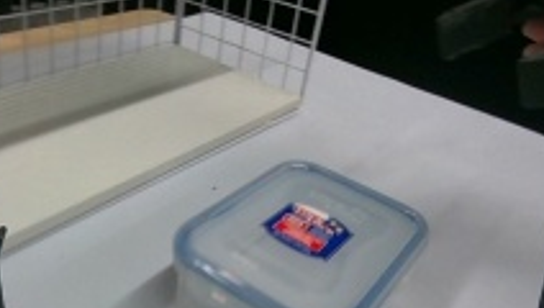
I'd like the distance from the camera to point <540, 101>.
about 25.5cm
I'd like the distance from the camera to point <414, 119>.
about 55.7cm
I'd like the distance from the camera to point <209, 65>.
about 54.5cm
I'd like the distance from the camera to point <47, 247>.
about 29.6cm
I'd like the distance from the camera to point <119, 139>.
about 38.7cm
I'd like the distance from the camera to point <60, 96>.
about 42.8cm
